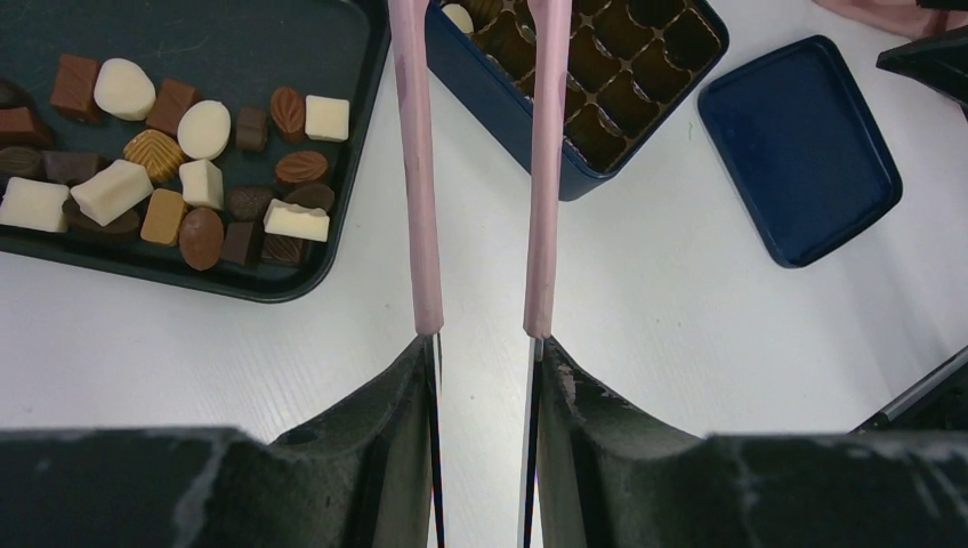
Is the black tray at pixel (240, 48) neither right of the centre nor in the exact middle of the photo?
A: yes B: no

A

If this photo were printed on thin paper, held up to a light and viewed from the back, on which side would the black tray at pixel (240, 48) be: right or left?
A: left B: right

B

